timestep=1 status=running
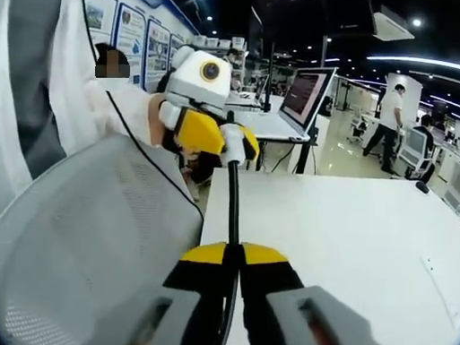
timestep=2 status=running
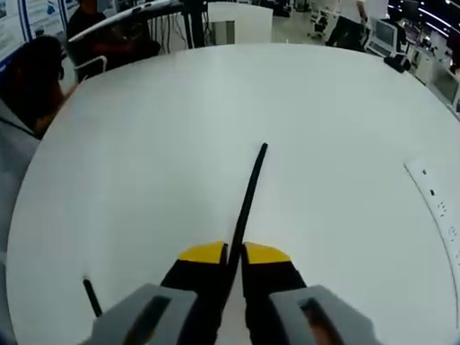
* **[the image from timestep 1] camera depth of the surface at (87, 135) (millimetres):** 223
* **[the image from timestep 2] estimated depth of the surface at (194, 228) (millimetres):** 139
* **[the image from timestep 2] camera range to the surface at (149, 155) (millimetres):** 185
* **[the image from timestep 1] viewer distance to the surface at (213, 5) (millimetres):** 2812
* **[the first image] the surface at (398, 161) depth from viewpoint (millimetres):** 2320
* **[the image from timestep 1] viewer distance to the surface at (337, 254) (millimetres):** 336
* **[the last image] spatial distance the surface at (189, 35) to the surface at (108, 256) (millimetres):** 593
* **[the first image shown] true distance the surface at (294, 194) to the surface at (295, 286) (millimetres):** 495
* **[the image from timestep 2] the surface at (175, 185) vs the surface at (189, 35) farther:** surface at (189, 35)
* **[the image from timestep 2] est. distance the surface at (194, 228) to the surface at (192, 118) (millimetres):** 133
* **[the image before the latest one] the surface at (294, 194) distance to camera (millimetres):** 534
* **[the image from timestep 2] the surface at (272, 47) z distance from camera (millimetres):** 381
